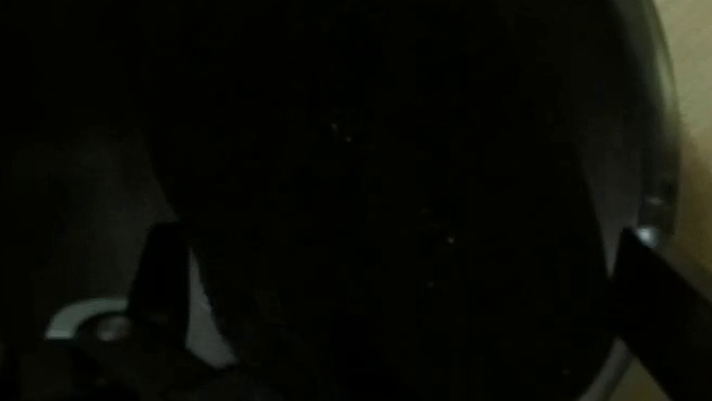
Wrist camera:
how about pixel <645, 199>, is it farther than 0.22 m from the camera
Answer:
No.
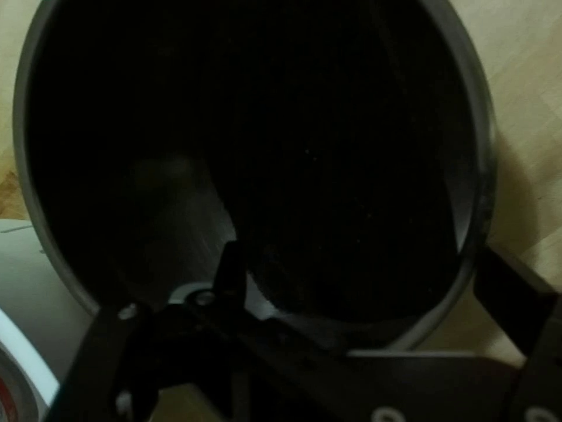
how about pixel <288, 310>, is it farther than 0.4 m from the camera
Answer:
No.
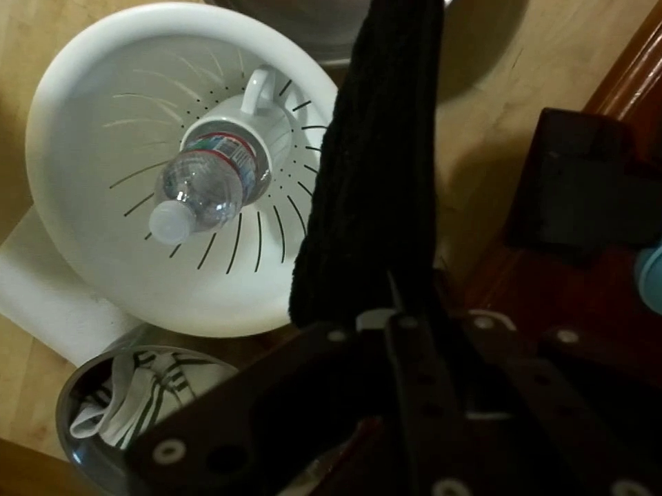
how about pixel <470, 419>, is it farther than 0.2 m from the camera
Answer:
No.
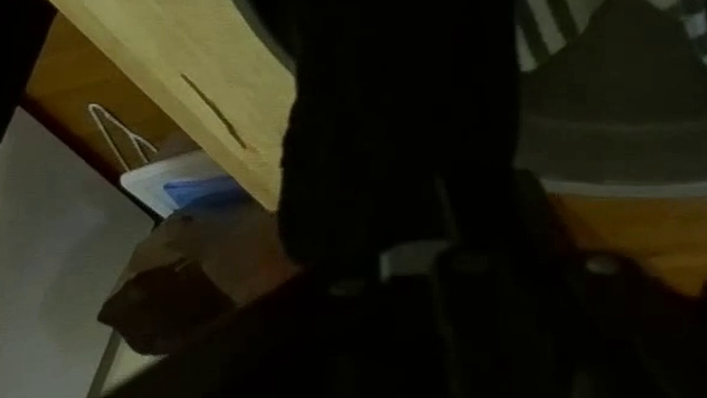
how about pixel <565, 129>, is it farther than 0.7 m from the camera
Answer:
No.
